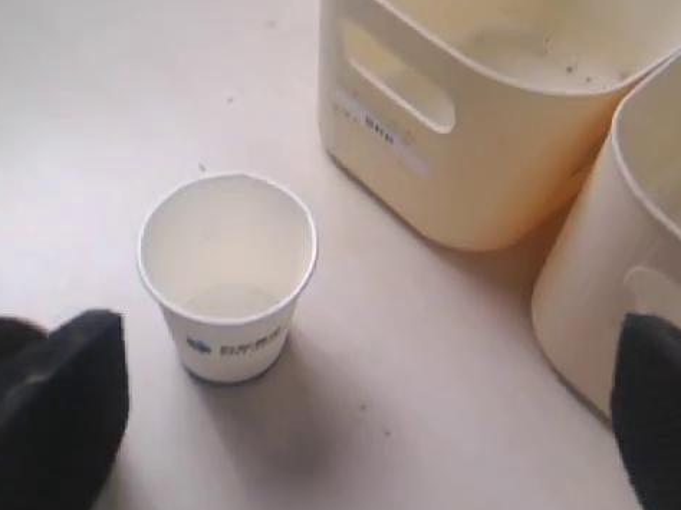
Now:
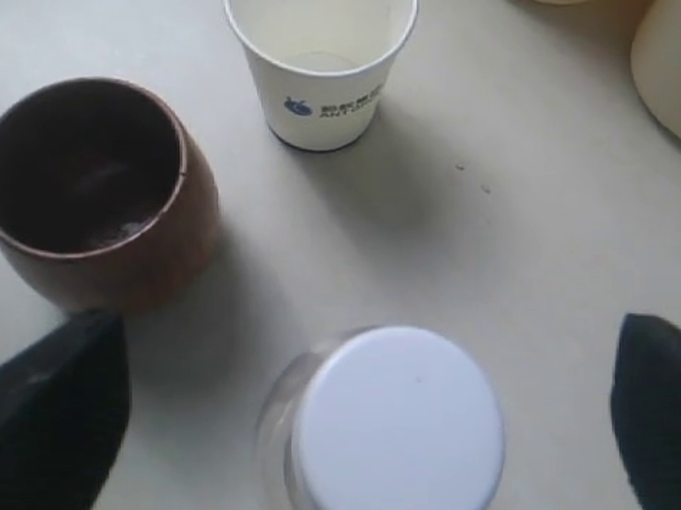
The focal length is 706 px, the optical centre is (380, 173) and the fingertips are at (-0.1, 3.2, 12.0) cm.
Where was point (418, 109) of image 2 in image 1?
[328, 343]
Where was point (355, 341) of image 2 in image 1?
out of view
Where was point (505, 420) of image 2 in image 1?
out of view
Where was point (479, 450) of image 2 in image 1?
out of view
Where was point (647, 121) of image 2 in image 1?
[545, 367]
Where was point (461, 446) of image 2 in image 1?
out of view
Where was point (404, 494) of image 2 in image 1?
out of view
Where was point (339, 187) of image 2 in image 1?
[240, 423]
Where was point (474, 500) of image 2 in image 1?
out of view
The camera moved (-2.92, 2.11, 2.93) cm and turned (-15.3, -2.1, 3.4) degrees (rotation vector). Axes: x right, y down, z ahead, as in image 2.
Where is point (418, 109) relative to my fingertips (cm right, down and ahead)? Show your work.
Match in image 1: (328, 343)
Lens distortion: small
Without the rotation = (328, 343) rotated by (15.3, 2.1, -3.4) degrees = (360, 153)
Parallax in x = 360 - 418 = -58 px
Pixels from centre = 360 - 380 = -20 px
Depth = (focal length * move right - pixels from centre * move ahead) / parallax = (706 * (-2.92) - (-20) * 2.93) / (-58) = (-2061.52 - (-58.6)) / (-58) = -2002.92 / (-58) = 34.5 cm
Right of the camera = (x - centre x) * depth / focal length = (418 - 380) * 34.5 / 706 = 1.9 cm
Down from the camera = (y - centre y) * depth / focal length = (109 - 173) * 34.5 / 706 = -3.1 cm
Offset = (right, down, depth) - fingertips = (1.9, -3.1, 34.5) - (-0.1, 3.2, 12.0) = (2.0, -6.3, 22.5) cm
Between the fingers? no
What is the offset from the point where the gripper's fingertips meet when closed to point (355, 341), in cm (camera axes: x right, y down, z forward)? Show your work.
Match in image 1: out of view, so can't triangulate
Depth: about 13.8 cm
Right of the camera = (x - centre x) * depth / focal length = (355 - 380) * 13.8 / 706 = -0.5 cm
Down from the camera = (y - centre y) * depth / focal length = (341 - 173) * 13.8 / 706 = 3.3 cm
Offset = (right, down, depth) - fingertips = (-0.5, 3.3, 13.8) - (-0.1, 3.2, 12.0) = (-0.4, 0.1, 1.8) cm
Between the fingers? no
